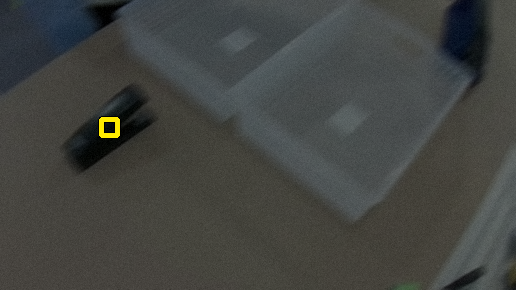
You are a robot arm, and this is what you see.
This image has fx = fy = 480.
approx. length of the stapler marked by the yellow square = 11.7 centimetres
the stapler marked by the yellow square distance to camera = 56.2 centimetres
